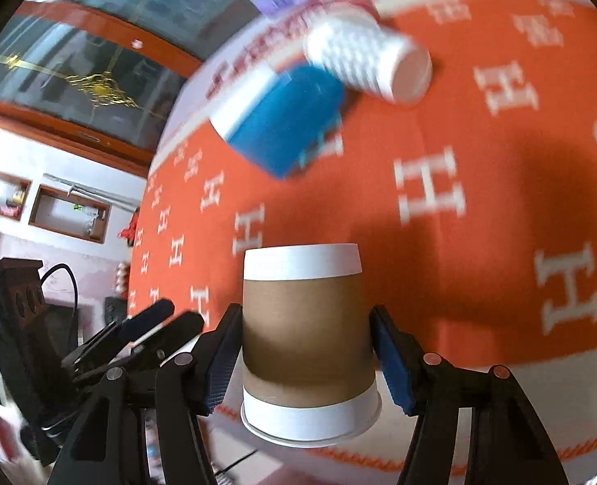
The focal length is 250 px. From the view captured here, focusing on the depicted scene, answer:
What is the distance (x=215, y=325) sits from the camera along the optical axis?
26.1 centimetres

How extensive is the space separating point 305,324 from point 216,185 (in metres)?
0.281

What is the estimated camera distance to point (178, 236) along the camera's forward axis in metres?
0.369

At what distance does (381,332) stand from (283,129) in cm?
17.1

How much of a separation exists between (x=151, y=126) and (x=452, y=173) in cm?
132.1

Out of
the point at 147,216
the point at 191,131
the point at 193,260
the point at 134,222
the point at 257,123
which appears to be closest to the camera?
the point at 257,123

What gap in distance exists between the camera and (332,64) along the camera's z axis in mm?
167

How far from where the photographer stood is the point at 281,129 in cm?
19.3

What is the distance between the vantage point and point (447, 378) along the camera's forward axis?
0.202 feet

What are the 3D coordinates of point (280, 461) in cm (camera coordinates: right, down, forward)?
(-1.9, 20.6, 16.8)

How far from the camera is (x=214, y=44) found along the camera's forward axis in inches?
23.77

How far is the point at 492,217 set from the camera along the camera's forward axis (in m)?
0.117

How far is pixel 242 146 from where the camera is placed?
196 mm

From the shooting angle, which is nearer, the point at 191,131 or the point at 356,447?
the point at 356,447

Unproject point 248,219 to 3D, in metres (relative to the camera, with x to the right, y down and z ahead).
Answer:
(-0.052, -0.024, 0.259)

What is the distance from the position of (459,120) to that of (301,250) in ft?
0.508

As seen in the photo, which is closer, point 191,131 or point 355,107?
point 355,107

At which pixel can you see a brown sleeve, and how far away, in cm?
(305, 336), 8.7 cm
